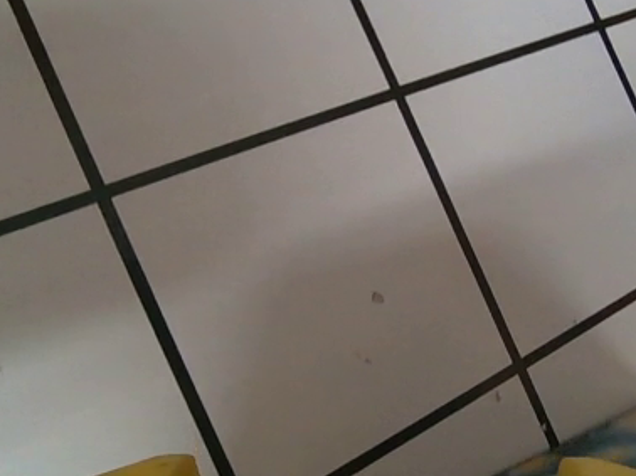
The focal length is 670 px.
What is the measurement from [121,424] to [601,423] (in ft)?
0.516

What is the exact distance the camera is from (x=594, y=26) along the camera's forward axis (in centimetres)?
25.7

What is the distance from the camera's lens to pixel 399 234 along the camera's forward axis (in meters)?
0.212

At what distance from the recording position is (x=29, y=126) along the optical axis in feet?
0.599

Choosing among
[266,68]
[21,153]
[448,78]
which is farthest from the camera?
[448,78]

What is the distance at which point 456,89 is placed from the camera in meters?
0.229

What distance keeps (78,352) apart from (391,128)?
116 mm

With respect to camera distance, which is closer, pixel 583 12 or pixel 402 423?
pixel 402 423

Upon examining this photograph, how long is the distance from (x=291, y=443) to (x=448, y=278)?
7.2 cm

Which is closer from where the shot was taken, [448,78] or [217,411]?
[217,411]

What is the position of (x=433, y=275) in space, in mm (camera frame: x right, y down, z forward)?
(37, 12, 213)

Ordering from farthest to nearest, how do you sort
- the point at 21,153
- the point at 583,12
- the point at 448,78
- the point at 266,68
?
the point at 583,12 > the point at 448,78 > the point at 266,68 > the point at 21,153

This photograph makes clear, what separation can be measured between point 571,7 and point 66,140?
19.2cm

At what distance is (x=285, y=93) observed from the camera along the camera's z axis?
0.208m

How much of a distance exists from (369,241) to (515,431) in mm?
79

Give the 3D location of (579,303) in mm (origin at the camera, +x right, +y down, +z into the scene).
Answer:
(93, 23, 230)

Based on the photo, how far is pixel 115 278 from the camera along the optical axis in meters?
0.182

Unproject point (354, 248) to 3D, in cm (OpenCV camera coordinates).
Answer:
(1.1, 0.3, 20.6)

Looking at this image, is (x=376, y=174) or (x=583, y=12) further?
(x=583, y=12)

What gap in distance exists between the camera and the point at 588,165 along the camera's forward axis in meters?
0.242

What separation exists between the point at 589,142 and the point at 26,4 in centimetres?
19.3

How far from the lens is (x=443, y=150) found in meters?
0.223

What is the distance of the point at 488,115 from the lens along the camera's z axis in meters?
0.232
